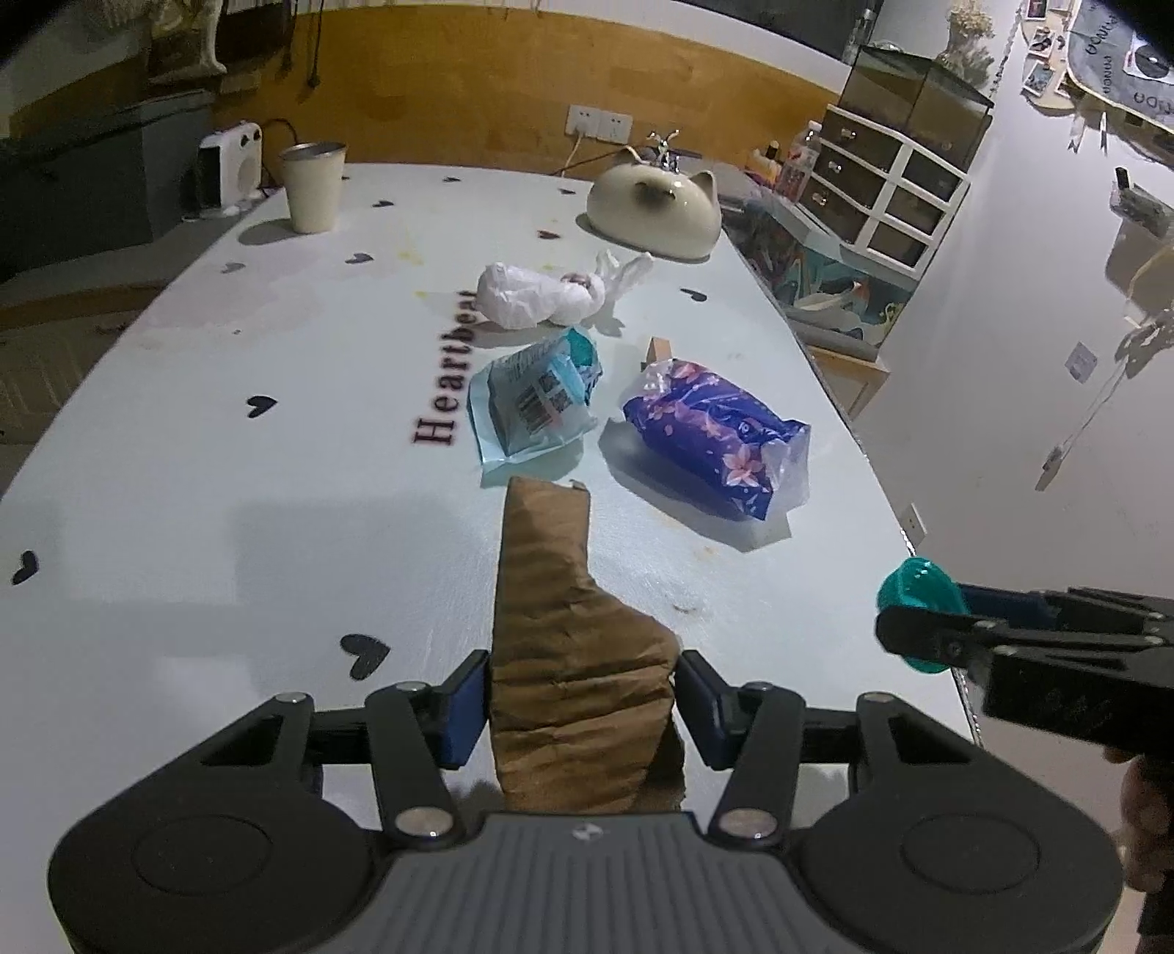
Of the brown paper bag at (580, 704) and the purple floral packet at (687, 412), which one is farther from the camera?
The purple floral packet
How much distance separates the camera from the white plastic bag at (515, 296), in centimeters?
Approx. 39.7 cm
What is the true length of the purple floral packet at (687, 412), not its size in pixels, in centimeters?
Approx. 12.9 cm
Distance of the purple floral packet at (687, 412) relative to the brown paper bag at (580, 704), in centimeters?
Approx. 24.6 cm
